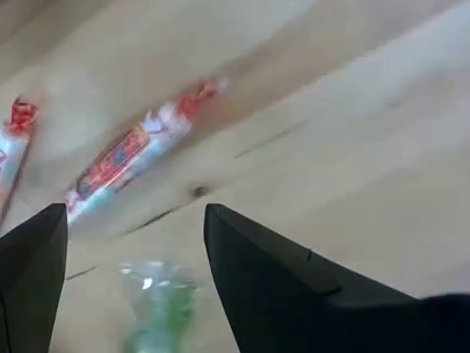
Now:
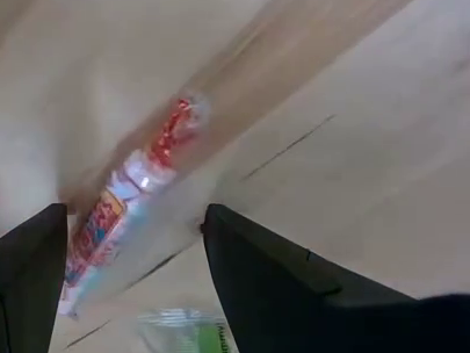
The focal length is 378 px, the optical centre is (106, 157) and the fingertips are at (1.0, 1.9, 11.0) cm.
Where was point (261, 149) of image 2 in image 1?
[256, 131]
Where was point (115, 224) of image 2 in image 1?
[136, 152]
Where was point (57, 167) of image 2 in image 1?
[105, 108]
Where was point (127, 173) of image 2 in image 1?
[158, 114]
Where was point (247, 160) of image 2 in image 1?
[244, 141]
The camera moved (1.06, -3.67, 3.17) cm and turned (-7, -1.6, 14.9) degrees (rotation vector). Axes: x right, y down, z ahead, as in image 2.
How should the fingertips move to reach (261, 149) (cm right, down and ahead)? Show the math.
Same point in image 1: (256, 131)
Lens distortion: small
Without the rotation = (256, 131) rotated by (7, 1.6, -14.9) degrees = (254, 43)
Parallax in y = 43 - 149 = -106 px
Pixels from centre = 43 - 157 = -114 px
Depth = (focal length · move down - pixels from centre · move ahead) / parallax = (378 · (-3.67) - (-114) · 3.17) / (-106) = (-1387.26 - (-361.38)) / (-106) = -1025.88 / (-106) = 9.7 cm
Right of the camera = (x - centre x) · depth / focal length = (261 - 106) · 9.7 / 378 = 4.0 cm
Down from the camera = (y - centre y) · depth / focal length = (149 - 157) · 9.7 / 378 = -0.2 cm
From the fingertips = (right, down, depth) - fingertips = (4.0, -0.2, 9.7) - (1.0, 1.9, 11.0) = (3.0, -2.1, -1.3) cm
Between the fingers? no
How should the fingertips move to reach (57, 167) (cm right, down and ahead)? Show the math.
Same point in image 1: (105, 108)
Lens distortion: small
Without the rotation = (105, 108) rotated by (7, 1.6, -14.9) degrees = (97, 61)
Parallax in y = 61 - 167 = -106 px
Pixels from centre = 61 - 157 = -96 px
Depth = (focal length · move down - pixels from centre · move ahead) / parallax = (378 · (-3.67) - (-96) · 3.17) / (-106) = (-1387.26 - (-304.32)) / (-106) = -1082.94 / (-106) = 10.2 cm
Right of the camera = (x - centre x) · depth / focal length = (57 - 106) · 10.2 / 378 = -1.3 cm
Down from the camera = (y - centre y) · depth / focal length = (167 - 157) · 10.2 / 378 = 0.3 cm
From the fingertips = (right, down, depth) - fingertips = (-1.3, 0.3, 10.2) - (1.0, 1.9, 11.0) = (-2.3, -1.6, -0.8) cm
Between the fingers? maybe
